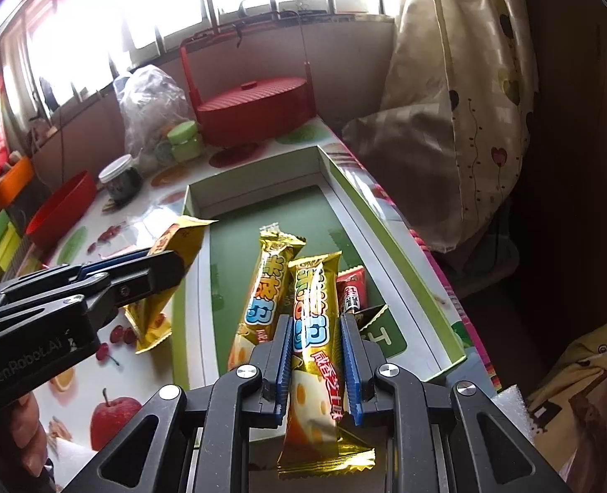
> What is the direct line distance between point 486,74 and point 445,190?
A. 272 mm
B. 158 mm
A
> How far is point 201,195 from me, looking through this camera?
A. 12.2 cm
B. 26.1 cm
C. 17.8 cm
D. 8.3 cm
B
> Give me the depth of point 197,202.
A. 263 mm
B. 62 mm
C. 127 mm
A
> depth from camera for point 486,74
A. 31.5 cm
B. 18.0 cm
A
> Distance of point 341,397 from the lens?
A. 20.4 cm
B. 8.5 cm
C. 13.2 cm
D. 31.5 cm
B
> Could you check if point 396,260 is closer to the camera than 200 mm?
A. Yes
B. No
A
